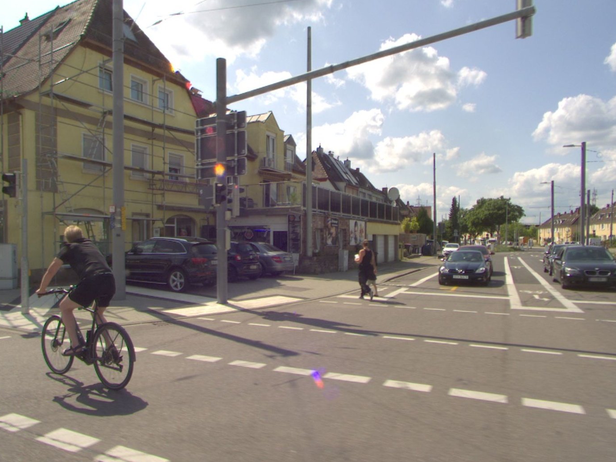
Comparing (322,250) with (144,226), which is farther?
(322,250)

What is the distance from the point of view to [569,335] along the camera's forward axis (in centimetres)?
825

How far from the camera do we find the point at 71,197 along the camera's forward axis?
15.6 meters

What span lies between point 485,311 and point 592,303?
376cm

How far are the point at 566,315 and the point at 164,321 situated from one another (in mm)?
9148

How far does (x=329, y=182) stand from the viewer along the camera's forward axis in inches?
1777

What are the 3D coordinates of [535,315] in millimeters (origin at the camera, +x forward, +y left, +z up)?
(10554, -5149, -1870)

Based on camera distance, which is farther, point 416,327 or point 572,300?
point 572,300

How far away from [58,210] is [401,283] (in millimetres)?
13979

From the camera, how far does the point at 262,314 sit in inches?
405

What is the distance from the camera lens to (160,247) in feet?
46.5

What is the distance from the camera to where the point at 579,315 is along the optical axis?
34.8 feet

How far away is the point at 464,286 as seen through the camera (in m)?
17.6

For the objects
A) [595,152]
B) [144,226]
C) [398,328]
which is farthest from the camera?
[595,152]

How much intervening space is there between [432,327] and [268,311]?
3.96m

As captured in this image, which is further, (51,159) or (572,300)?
(51,159)

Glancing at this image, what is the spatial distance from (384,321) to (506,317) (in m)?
2.79

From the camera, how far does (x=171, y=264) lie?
13.4 meters

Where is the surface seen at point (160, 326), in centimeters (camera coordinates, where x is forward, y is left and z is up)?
(861, 300, -187)

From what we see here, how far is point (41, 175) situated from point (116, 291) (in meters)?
12.9

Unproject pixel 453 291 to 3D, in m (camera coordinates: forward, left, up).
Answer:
(15.68, -4.98, -2.02)

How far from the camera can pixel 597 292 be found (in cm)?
1554

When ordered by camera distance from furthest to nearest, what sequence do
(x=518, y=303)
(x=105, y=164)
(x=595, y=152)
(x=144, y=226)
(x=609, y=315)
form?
1. (x=595, y=152)
2. (x=144, y=226)
3. (x=105, y=164)
4. (x=518, y=303)
5. (x=609, y=315)
